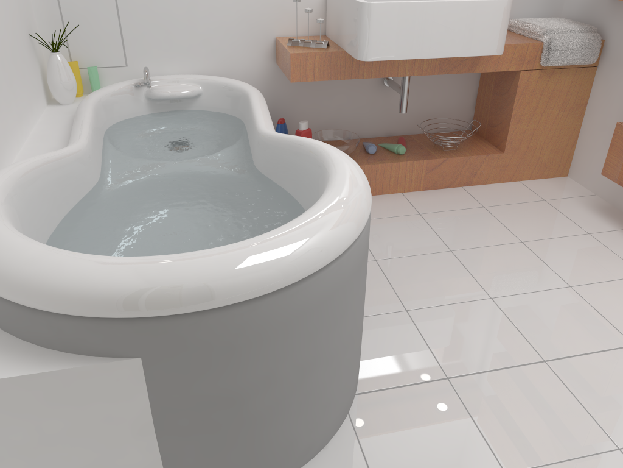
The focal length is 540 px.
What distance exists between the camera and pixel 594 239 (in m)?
2.36

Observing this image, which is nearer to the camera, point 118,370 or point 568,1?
point 118,370

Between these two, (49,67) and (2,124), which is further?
(49,67)

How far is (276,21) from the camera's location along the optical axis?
2529 mm

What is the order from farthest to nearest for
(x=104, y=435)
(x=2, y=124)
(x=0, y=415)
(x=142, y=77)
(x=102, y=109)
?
1. (x=142, y=77)
2. (x=102, y=109)
3. (x=2, y=124)
4. (x=104, y=435)
5. (x=0, y=415)

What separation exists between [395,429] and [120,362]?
0.81 meters

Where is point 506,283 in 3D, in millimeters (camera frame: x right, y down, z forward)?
(747, 190, 2068)

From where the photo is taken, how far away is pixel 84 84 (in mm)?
2475

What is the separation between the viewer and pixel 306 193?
1.61 m

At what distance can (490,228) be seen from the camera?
244 centimetres

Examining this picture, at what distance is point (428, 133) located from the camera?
3.00 meters

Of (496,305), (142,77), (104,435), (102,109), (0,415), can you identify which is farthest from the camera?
(142,77)

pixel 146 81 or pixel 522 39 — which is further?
pixel 522 39

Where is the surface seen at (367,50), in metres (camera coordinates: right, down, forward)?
(0.22, -0.73, 2.14)

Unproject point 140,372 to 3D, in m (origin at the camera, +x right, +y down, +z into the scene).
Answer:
(-0.33, 0.26, 1.03)

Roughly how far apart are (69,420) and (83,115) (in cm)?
128

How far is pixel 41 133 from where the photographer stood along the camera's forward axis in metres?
2.04

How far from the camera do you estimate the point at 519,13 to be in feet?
9.12

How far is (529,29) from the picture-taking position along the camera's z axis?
2.60 metres

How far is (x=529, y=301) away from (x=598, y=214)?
0.88m

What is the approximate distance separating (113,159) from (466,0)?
149cm

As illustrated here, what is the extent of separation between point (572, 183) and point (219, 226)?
2.12 metres

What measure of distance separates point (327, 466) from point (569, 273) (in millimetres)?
1307
